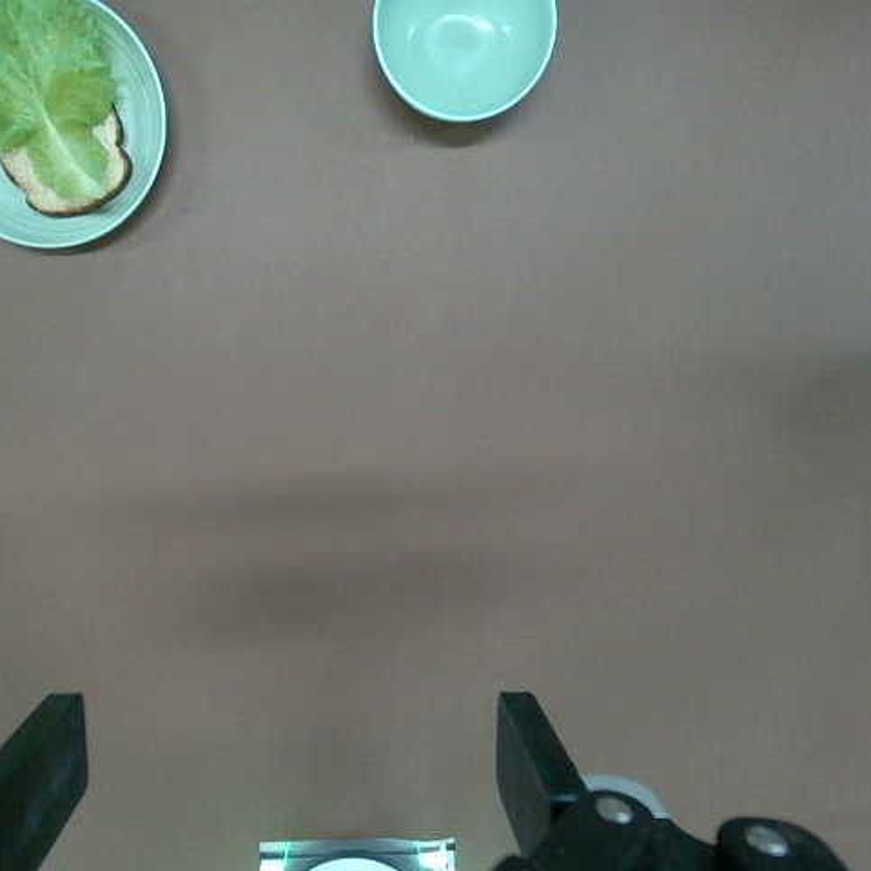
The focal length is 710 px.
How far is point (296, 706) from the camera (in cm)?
66.7
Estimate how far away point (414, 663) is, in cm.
65.7
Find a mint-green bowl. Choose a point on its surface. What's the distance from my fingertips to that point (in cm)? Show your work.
Where the fingertips would meet: at (293, 709), depth ≈ 16.4 cm
Mint-green bowl: at (459, 58), depth ≈ 55.3 cm
Ahead = object depth - fingertip depth = 55.3 - 16.4 = 38.9 cm
Right of the fingertips ≈ 10.7 cm
Down from the fingertips ≈ -36.7 cm
Straight-line distance = sqrt(ahead^2 + right^2 + down^2) = sqrt(38.9^2 + 10.7^2 + (-36.7)^2) = 54.5 cm
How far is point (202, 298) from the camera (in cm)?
60.0
